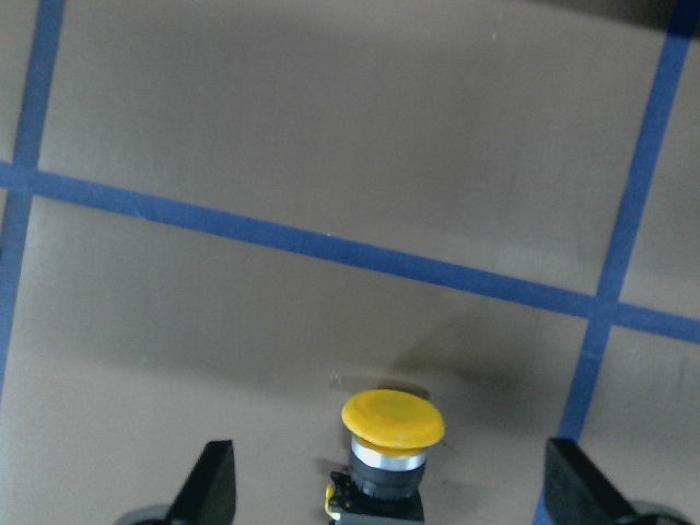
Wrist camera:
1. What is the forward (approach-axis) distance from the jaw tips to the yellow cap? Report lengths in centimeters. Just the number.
2.2
